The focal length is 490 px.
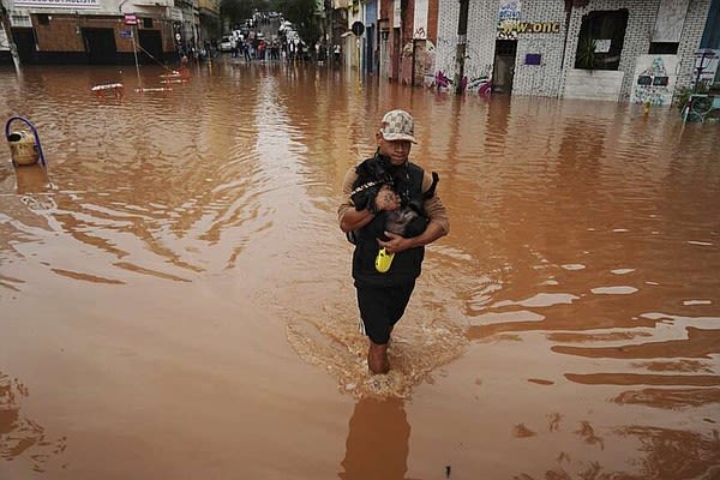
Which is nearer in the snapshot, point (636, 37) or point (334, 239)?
point (334, 239)

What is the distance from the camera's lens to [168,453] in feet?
9.61

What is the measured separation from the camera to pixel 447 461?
2951 millimetres

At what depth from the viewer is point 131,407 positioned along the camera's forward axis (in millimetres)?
3277

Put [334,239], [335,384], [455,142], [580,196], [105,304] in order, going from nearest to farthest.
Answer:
[335,384]
[105,304]
[334,239]
[580,196]
[455,142]

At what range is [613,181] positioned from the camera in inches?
333

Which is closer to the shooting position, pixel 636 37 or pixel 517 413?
pixel 517 413

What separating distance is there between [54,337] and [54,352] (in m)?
0.23

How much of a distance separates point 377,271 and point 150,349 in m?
2.06

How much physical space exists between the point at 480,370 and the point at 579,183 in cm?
577

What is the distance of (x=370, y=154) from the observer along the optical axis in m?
10.2

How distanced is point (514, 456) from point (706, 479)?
1.06 m

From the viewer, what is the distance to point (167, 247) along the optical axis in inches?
225

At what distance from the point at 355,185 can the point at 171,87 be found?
22.3 metres

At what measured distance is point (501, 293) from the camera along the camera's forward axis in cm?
489

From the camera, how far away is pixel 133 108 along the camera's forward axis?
15.3 m

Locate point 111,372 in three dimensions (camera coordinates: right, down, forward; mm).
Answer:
(-1846, 983, 3611)

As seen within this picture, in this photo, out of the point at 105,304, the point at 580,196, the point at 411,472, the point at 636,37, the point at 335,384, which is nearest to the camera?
the point at 411,472

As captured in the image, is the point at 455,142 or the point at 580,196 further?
the point at 455,142

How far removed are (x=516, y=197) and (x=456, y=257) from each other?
98.4 inches

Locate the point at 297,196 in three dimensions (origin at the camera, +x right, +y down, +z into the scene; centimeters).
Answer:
(-98, -68, 761)

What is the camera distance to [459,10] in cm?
2302

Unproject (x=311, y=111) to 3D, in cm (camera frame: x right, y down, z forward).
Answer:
(-163, -433, 1634)
